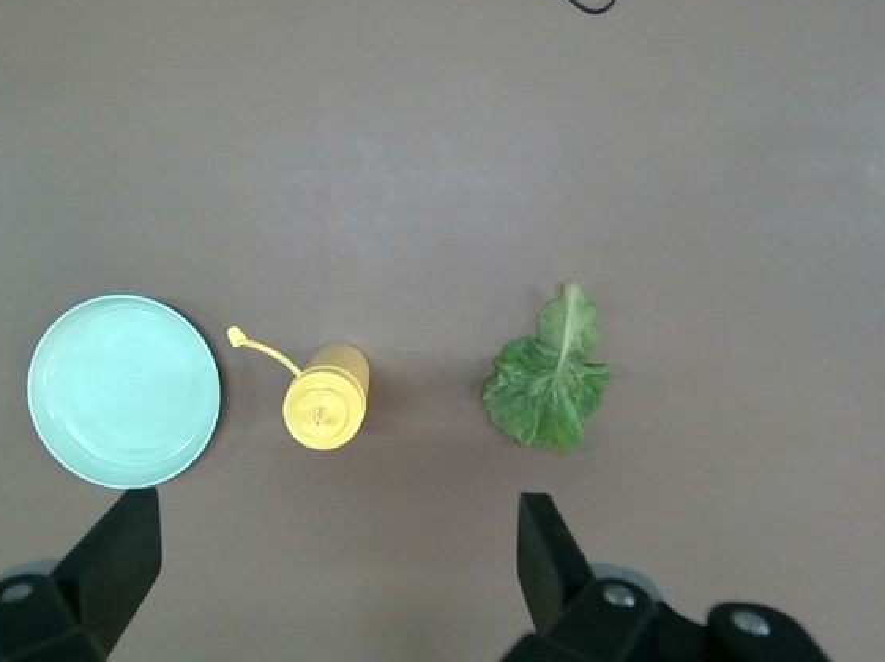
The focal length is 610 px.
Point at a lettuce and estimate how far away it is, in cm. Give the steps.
Position in the image: (549, 379)
Edges: (517, 440), (591, 298)
Apparent span = sqrt((591 - 517)^2 + (440 - 298)^2) = 160 px
Actual span: about 16.0 cm
Depth = focal length * actual span / apparent span = 610 * 16.0 / 160 = 61.0 cm
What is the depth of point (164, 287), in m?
0.634
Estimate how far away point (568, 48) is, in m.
0.612
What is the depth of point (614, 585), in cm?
10.8
